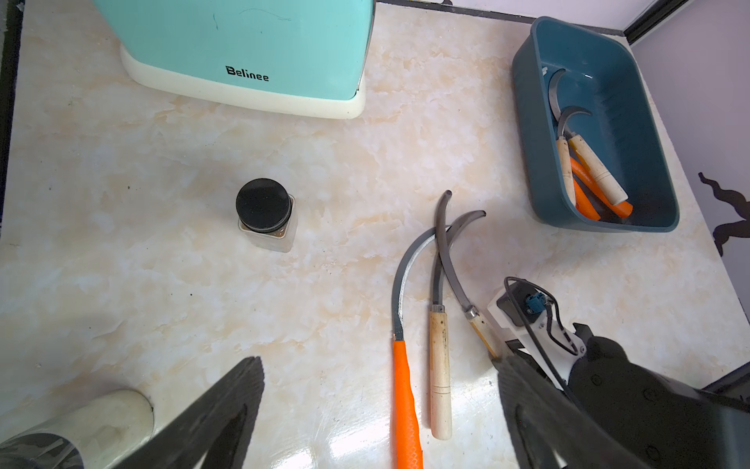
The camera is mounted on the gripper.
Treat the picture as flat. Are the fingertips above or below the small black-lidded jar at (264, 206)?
The fingertips appear below the small black-lidded jar at (264, 206) in the picture.

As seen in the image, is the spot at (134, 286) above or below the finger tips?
In the image, the spot at (134, 286) is above the finger tips.

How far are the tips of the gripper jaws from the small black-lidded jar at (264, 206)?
Looks like 165 mm.

